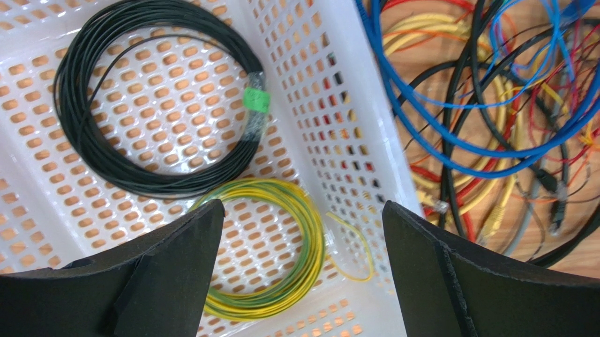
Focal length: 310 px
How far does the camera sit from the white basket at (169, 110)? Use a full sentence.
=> The camera sees the white basket at a depth of 22.8 cm.
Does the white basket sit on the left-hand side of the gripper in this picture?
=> Yes
